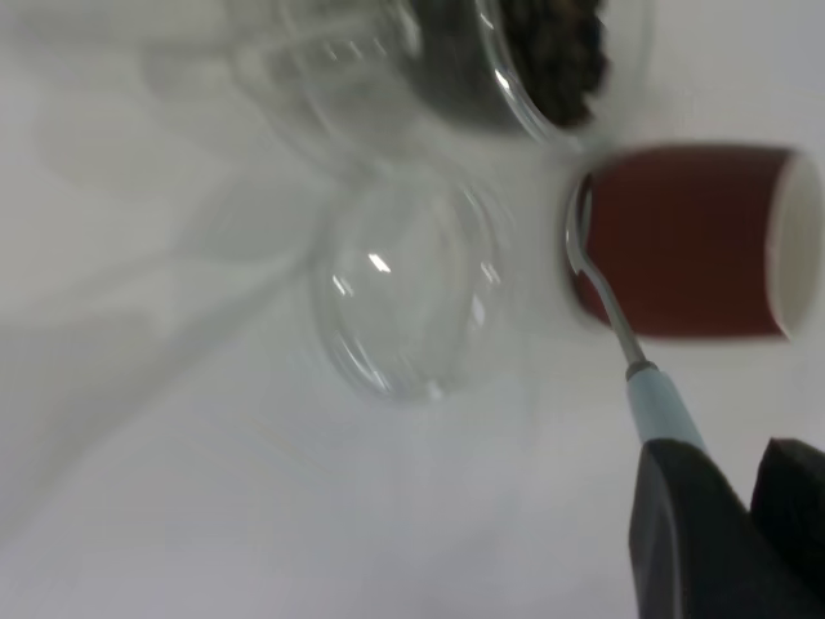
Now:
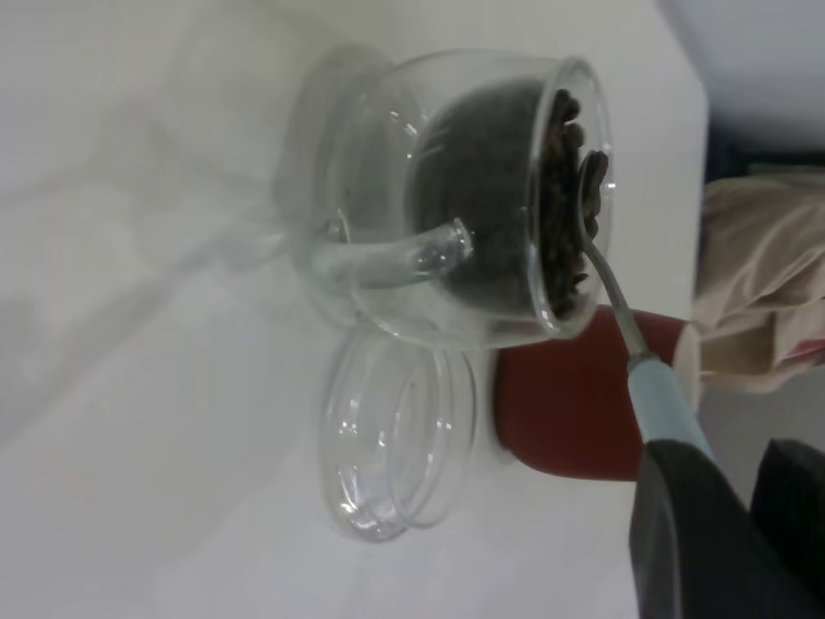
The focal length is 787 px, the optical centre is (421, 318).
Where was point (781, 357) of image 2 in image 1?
out of view
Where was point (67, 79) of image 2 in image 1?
out of view
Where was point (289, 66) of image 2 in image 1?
out of view
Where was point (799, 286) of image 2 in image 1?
out of view
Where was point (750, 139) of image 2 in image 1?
out of view
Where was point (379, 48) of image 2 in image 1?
out of view
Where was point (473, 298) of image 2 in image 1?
[450, 102]
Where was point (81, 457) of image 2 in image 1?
out of view
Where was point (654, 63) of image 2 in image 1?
out of view
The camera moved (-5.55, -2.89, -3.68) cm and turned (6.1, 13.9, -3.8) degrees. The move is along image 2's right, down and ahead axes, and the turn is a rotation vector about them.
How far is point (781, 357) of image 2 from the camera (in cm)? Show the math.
Match in image 1: out of view, so can't triangulate
Estimated depth ≈ 110.7 cm
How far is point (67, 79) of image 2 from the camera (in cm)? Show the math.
Match in image 1: out of view, so can't triangulate
Estimated depth ≈ 17.6 cm
